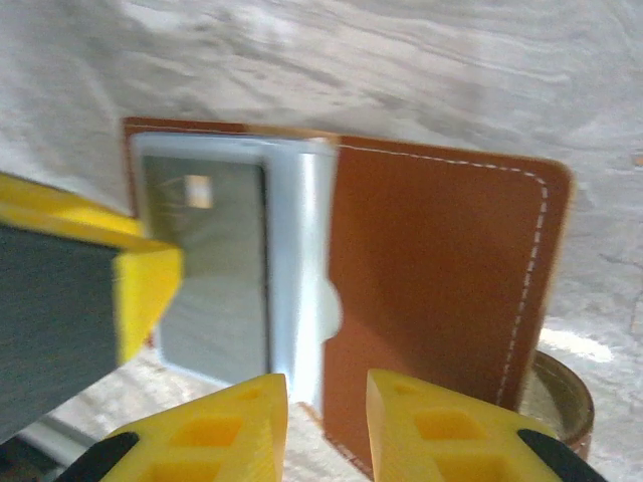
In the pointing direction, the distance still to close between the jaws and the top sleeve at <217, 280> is 5.1 cm.
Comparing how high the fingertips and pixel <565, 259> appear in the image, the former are lower.
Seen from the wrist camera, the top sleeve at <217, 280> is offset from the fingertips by 3.8 cm to the left.
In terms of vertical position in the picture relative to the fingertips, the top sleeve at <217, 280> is further up.
